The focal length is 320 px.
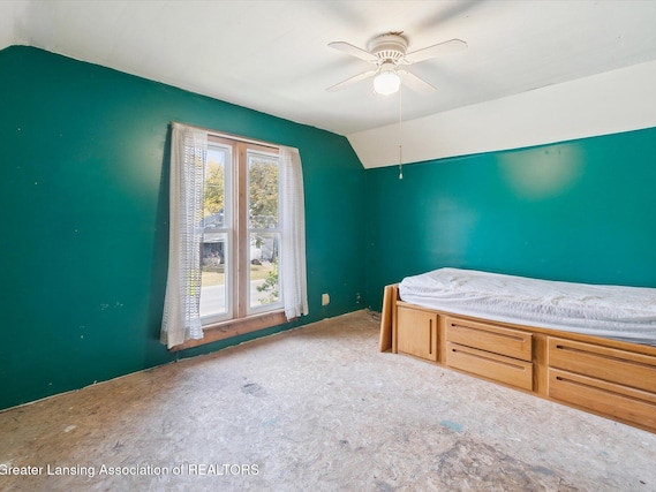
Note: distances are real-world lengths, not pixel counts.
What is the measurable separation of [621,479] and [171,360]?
3049 mm

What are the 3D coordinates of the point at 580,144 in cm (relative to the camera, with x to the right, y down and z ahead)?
(230, -92, 293)

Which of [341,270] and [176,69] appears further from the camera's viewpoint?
[341,270]

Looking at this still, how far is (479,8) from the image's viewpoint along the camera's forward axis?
177cm

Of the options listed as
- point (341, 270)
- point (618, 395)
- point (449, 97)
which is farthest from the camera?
point (341, 270)

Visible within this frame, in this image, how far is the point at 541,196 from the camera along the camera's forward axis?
3.18 metres

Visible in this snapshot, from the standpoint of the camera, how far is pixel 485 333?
2.54m

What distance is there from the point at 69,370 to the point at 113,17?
7.65 feet

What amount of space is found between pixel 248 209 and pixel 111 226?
1.23m

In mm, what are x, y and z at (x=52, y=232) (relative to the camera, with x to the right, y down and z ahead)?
(-1909, -96, 2257)

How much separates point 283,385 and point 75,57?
2806 mm

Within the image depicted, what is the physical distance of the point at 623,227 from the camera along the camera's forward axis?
9.06 ft

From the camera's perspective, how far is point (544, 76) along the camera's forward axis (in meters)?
2.54

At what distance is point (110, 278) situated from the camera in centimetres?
251

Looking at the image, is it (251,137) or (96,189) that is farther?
(251,137)

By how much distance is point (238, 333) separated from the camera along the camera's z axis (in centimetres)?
326

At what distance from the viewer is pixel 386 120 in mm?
3697

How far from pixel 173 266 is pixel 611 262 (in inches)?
149

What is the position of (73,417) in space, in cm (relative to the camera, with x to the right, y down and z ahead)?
(-159, 107, 204)

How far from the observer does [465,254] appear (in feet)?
12.3

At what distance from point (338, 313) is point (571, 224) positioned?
107 inches

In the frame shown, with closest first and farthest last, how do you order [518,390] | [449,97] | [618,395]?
[618,395], [518,390], [449,97]

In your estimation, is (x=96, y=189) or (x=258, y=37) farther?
(x=96, y=189)
